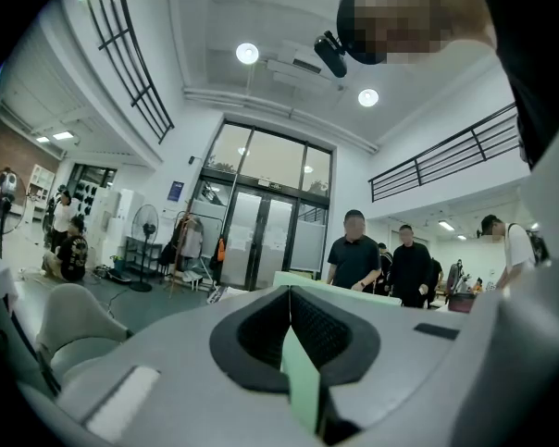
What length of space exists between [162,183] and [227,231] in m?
1.762

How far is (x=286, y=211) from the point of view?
3191 millimetres

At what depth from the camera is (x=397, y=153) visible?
265.3 centimetres

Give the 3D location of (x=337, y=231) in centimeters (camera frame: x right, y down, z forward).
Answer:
(133.8, 19.9, 308.1)

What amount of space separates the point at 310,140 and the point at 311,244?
9.313 feet

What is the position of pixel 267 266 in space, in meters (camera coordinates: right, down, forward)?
(-0.253, 0.941, 2.951)

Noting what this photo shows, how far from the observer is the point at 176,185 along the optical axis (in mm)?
2485

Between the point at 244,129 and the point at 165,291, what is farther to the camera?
the point at 244,129

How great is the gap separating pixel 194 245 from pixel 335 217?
9.911ft

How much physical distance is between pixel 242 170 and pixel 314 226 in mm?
2179

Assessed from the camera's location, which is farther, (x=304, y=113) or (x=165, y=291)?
(x=304, y=113)

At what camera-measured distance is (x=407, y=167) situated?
2.375 m

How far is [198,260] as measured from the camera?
8.842 ft

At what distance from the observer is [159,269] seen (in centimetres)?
221.2

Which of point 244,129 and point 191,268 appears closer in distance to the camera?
point 191,268

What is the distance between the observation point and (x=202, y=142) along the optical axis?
2696 mm

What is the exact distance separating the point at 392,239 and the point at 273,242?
11.846 feet

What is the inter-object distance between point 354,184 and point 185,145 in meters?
4.299

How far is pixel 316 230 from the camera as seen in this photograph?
10.881 ft

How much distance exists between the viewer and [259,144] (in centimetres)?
331.3

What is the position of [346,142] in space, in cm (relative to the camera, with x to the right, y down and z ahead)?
(190.9, -233.6, 339.0)
